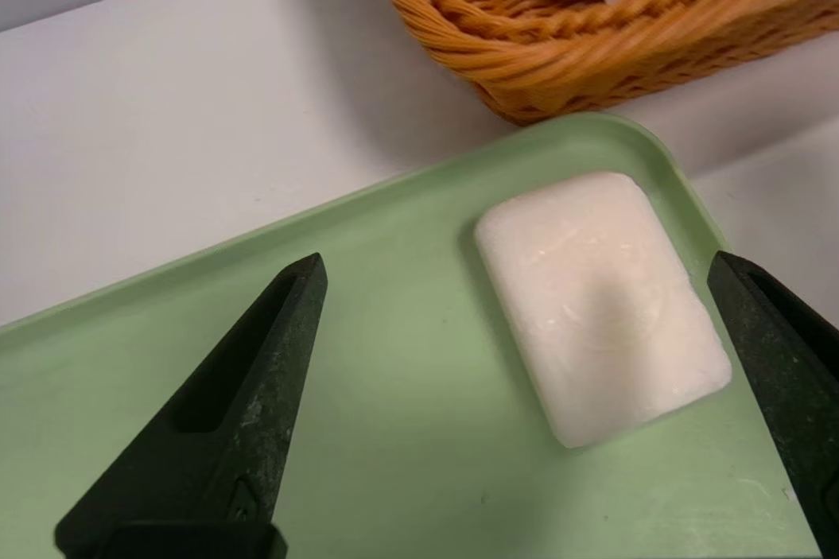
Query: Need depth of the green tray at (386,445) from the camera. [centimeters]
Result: 18.1 cm.
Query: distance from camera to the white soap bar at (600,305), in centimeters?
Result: 16.6 cm.
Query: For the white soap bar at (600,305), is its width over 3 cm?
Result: Yes.
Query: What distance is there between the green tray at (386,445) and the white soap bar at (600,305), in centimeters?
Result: 8.9 cm.
